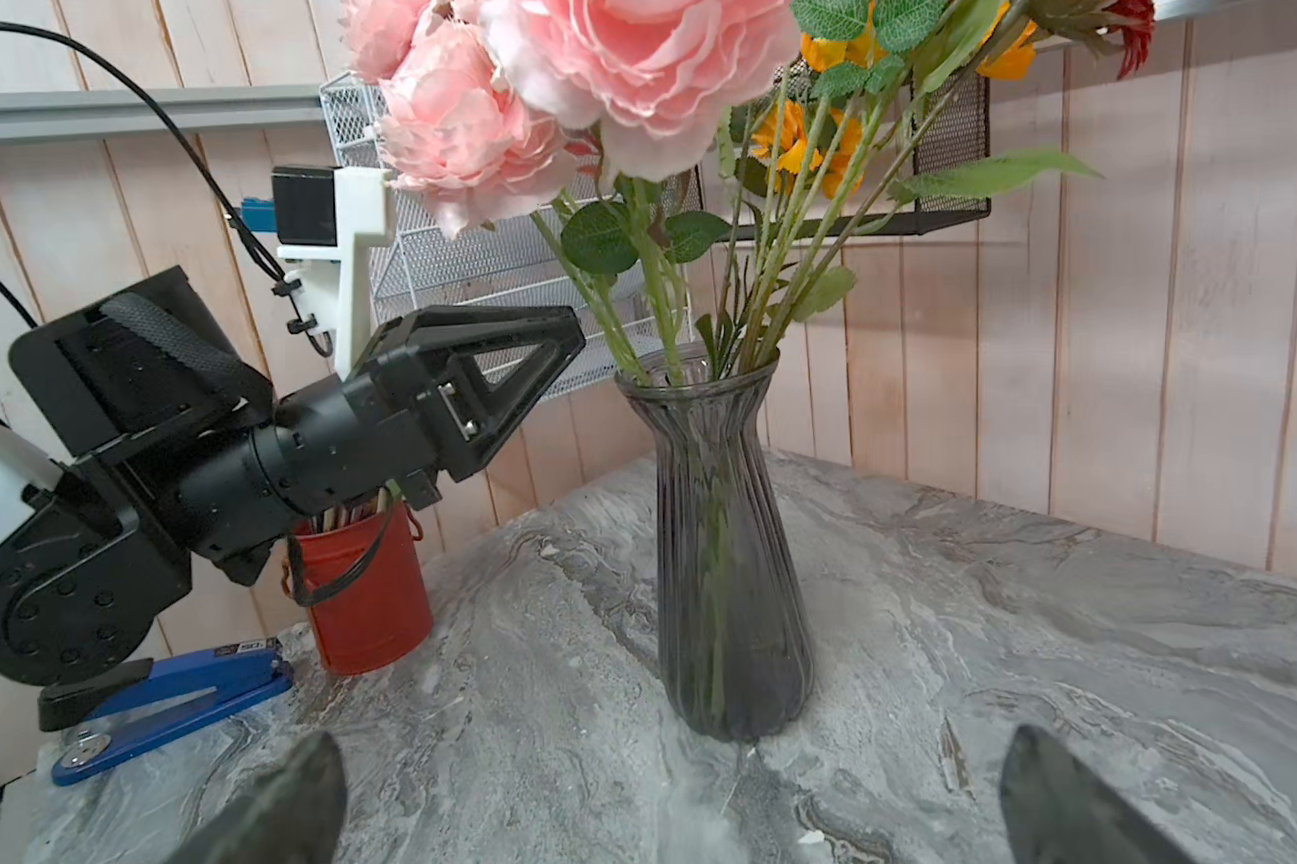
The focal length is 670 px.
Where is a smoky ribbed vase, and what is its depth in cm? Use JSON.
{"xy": [733, 634], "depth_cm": 39.3}
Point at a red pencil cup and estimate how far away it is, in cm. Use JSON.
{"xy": [373, 622], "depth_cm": 53.4}
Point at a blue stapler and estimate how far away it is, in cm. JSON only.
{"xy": [233, 676], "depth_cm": 51.3}
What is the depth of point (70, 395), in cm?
26.1
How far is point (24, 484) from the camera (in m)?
0.252
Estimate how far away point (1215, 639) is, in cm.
42.7
